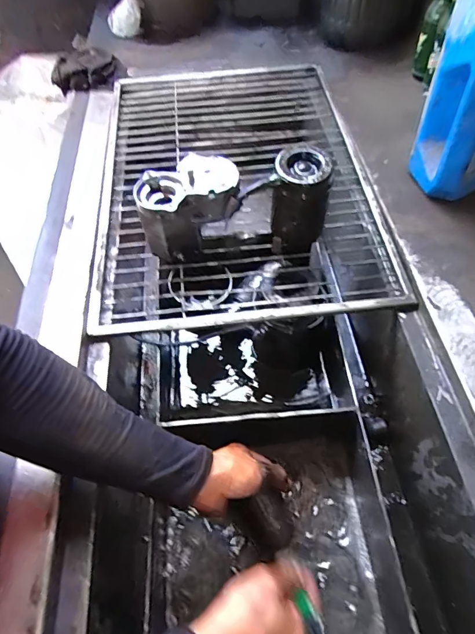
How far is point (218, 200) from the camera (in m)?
0.52
